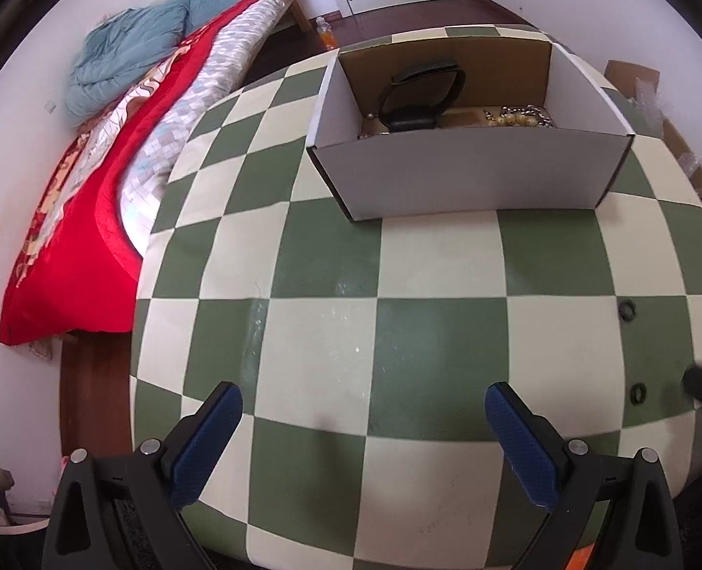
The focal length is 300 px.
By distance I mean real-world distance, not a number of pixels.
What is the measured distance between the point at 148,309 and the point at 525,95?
0.387 meters

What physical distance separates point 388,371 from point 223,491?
5.60 inches

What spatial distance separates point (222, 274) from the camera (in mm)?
216

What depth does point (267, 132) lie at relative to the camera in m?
0.272

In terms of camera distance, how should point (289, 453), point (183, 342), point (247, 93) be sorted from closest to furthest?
point (289, 453) < point (183, 342) < point (247, 93)

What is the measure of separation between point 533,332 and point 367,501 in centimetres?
12.7

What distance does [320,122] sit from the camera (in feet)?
0.462

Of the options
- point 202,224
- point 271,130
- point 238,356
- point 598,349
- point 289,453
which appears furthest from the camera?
point 271,130

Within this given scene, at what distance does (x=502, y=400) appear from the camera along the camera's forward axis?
9.0 cm

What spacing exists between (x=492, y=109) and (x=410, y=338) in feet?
0.650

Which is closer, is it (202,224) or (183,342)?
(183,342)

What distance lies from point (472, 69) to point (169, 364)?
333 millimetres

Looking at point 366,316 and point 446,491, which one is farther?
point 366,316

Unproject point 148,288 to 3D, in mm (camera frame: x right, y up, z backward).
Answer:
(-202, -1, -247)

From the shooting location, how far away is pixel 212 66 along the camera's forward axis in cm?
49.1

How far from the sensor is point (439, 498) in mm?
118

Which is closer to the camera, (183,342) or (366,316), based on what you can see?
(366,316)

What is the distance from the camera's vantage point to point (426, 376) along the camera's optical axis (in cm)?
14.5

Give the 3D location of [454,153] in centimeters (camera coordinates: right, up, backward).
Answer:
(4.9, 6.3, -12.6)

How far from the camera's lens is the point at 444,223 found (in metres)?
0.173

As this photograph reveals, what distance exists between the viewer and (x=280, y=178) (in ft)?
0.769

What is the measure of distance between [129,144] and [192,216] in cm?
26.3

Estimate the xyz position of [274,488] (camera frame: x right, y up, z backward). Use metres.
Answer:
(-0.047, -0.122, -0.144)
